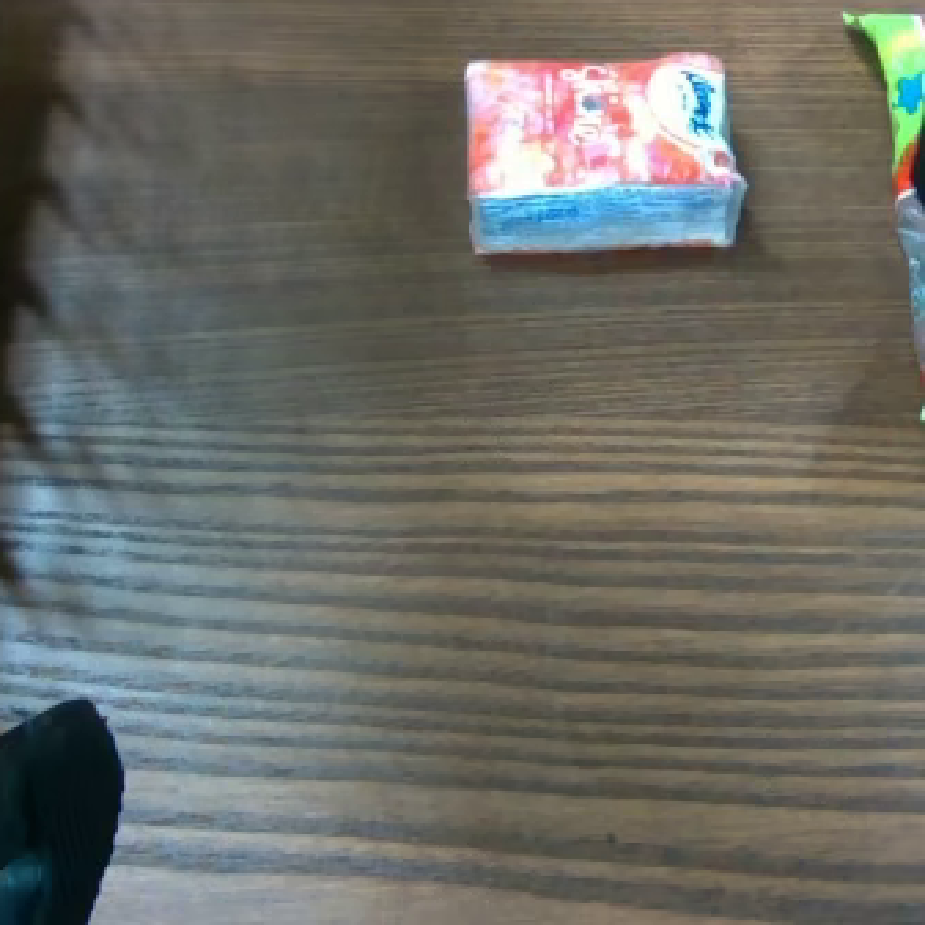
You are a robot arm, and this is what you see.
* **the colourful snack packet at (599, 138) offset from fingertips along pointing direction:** 17.8 cm
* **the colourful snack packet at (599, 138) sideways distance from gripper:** Right: 0.4 cm
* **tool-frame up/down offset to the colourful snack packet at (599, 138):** Up: 3.8 cm
